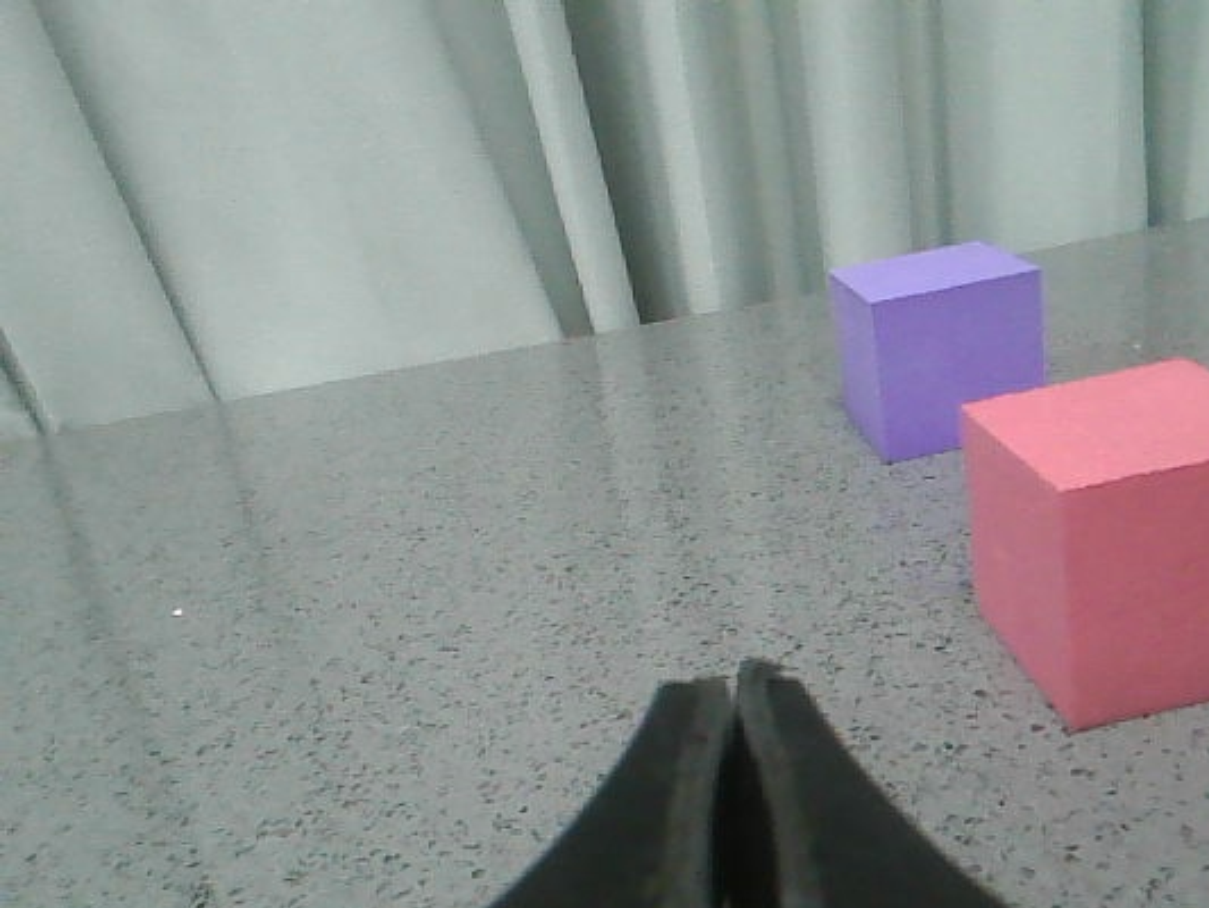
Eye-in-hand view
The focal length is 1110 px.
Question: If the purple cube at x=940, y=328 were shoved straight toward the pink-red cube at x=1151, y=500, which way would it slide in the camera's view, left or right?
Answer: Right.

Question: In a mirror-image copy of the picture, is the purple cube at x=940, y=328 farther right than the pink-red cube at x=1151, y=500?
Answer: Yes.

Question: First claim: the pink-red cube at x=1151, y=500 is not nearer the camera than the purple cube at x=940, y=328. Second claim: the purple cube at x=940, y=328 is not nearer the camera than the pink-red cube at x=1151, y=500. Which is accurate, the first claim or the second claim?
Answer: The second claim.

Question: Suppose a depth-based mist overlay is applied to the picture. Which of the pink-red cube at x=1151, y=500 or the purple cube at x=940, y=328 would be hidden more by the mist?
Answer: The purple cube.

